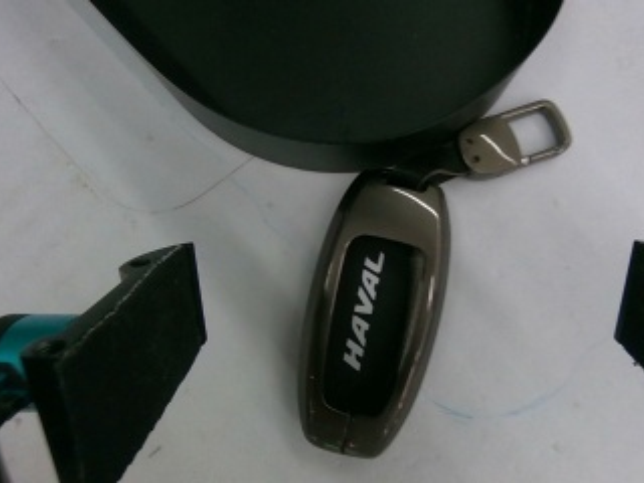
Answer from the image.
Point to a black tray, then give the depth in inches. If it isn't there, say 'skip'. (339, 91), 6.3 in
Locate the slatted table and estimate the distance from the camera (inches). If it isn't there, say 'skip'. skip
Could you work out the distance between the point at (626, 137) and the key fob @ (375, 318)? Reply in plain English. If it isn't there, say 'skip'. It comes to 4.7 in.
